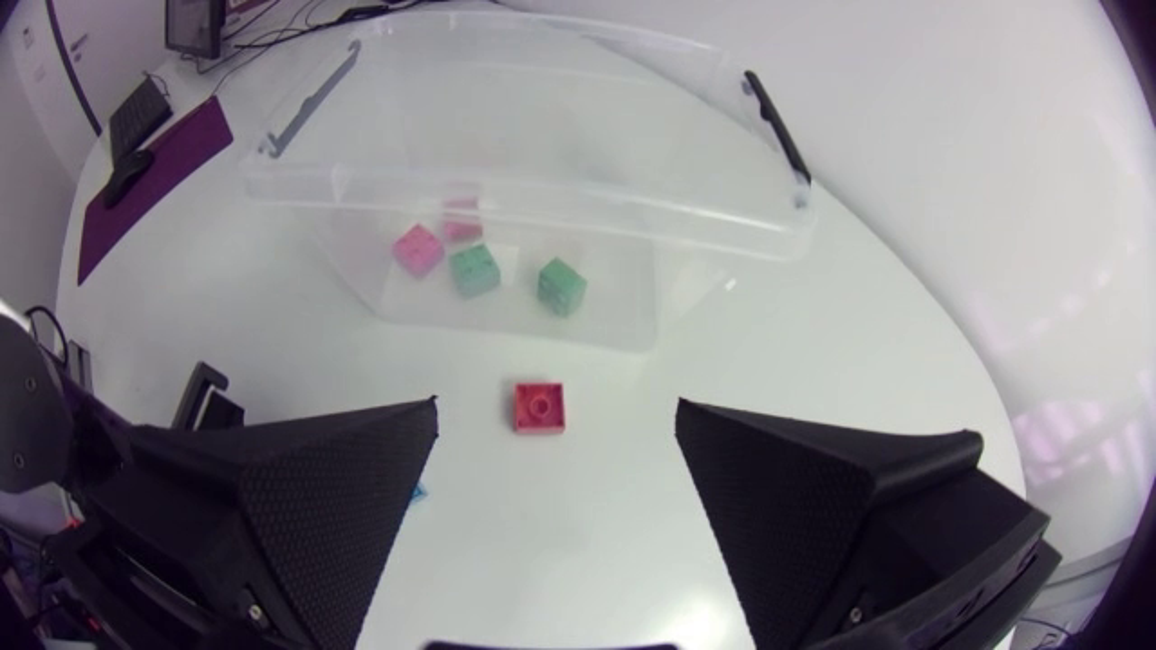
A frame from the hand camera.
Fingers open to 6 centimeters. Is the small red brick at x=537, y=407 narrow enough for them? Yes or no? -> yes
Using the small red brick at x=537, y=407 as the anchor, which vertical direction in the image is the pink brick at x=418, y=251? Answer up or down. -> up
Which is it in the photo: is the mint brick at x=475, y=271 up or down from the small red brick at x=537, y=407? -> up
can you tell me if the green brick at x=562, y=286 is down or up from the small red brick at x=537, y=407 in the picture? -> up
